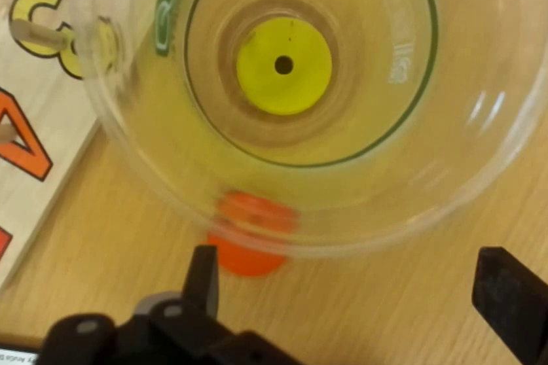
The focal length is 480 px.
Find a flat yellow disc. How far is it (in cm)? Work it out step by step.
Pixel: (284, 89)
Edges: (284, 16), (284, 115)
Size in the image = 115 - 16 = 99 px
Actual size: about 3.7 cm
Depth = focal length * actual size / size in the image = 480 * 3.7 / 99 = 17.9 cm
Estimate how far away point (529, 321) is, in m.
0.13
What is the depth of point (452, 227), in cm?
21.2
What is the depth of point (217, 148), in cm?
20.0
